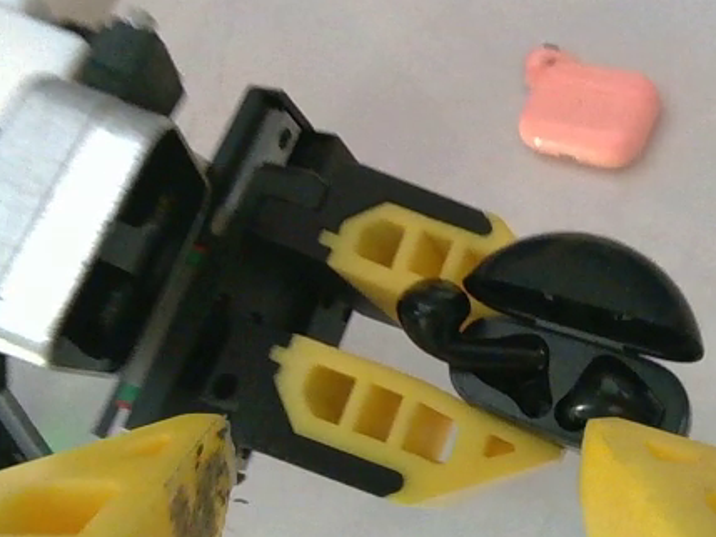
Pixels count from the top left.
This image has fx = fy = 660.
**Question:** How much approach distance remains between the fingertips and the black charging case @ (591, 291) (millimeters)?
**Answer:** Roughly 34 mm ahead of the tips.

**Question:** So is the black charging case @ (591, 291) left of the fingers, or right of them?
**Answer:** The answer is right.

